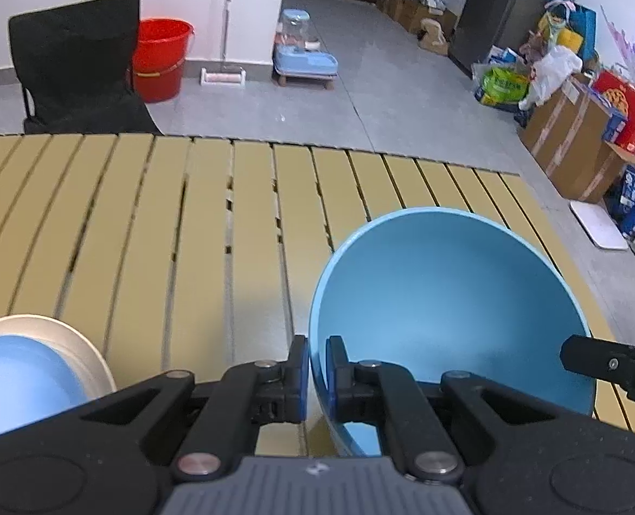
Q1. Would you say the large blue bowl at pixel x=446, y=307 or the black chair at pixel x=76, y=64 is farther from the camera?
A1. the black chair

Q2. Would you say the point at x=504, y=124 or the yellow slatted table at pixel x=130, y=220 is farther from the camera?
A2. the point at x=504, y=124

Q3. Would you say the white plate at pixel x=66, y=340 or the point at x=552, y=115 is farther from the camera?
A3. the point at x=552, y=115

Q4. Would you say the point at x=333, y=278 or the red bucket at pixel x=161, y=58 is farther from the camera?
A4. the red bucket at pixel x=161, y=58

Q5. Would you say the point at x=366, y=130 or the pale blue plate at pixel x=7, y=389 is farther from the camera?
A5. the point at x=366, y=130

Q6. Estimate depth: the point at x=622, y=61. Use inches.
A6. approx. 63.4 inches

